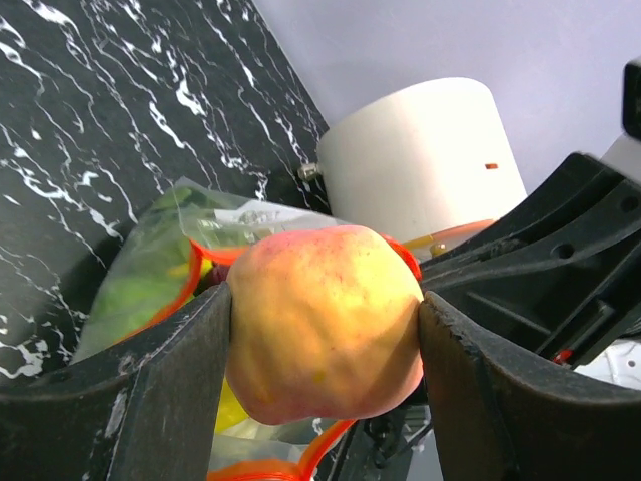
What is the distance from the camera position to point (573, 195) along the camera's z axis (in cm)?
20.2

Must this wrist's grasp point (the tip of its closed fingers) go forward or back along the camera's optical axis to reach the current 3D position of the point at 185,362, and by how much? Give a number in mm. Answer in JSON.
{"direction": "back", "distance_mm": 48}

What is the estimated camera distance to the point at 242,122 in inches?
21.27

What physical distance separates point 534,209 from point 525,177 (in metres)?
0.51

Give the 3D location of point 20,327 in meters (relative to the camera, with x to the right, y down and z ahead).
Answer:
(-0.206, 0.060, 0.298)

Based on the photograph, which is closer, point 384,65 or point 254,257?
point 254,257

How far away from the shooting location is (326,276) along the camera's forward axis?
0.14 meters

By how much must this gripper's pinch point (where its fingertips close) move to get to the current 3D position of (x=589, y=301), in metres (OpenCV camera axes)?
(0.124, 0.008, 0.049)

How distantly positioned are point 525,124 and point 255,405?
2.052 feet

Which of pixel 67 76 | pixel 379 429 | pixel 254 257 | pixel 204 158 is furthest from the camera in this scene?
pixel 379 429

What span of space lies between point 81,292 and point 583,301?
336 millimetres

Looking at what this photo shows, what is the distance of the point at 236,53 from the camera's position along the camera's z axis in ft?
1.87

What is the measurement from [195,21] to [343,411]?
1.727ft

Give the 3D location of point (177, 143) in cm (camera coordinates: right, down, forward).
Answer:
(-14.7, -10.0, 45.1)

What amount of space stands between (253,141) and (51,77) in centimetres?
23.0

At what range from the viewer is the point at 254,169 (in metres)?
0.53

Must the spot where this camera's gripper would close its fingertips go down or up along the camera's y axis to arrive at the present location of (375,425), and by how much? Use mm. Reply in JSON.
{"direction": "down", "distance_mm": 224}

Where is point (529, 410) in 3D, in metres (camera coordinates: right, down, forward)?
(0.031, 0.025, 0.062)

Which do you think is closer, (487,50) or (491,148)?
(491,148)

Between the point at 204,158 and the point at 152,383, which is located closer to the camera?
the point at 152,383

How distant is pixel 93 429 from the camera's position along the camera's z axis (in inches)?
2.51

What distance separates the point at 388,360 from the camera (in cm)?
13.2

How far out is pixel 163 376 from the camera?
0.292 ft

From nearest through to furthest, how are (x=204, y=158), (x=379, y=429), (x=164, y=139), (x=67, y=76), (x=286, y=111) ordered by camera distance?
(x=67, y=76), (x=164, y=139), (x=204, y=158), (x=379, y=429), (x=286, y=111)

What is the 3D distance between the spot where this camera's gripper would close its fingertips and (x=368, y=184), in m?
0.36

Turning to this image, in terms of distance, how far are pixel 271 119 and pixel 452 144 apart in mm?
249

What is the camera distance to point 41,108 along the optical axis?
1.154 feet
